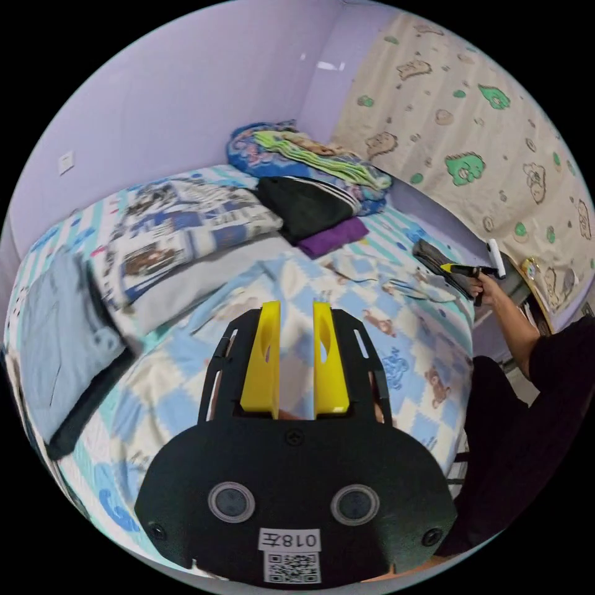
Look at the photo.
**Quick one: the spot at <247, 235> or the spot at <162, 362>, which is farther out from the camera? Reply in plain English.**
Of the spot at <162, 362> and the spot at <247, 235>, the one farther from the camera is the spot at <247, 235>.

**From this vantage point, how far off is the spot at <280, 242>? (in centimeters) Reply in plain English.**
Measured from the camera, the spot at <280, 242> is 46.5 centimetres away.

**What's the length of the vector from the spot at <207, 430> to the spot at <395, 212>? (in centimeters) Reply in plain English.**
Measured in 3D, the distance from the spot at <207, 430> to the spot at <395, 212> is 152.1 centimetres.

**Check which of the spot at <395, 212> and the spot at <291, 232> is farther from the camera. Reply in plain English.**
Depth comparison of the spot at <395, 212> and the spot at <291, 232>: the farther is the spot at <395, 212>.

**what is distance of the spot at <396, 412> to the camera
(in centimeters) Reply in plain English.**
The depth at the spot at <396, 412> is 29.6 centimetres.

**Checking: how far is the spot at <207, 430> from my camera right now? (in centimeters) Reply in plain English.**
Along the camera's viewing axis, the spot at <207, 430> is 4.6 centimetres out.

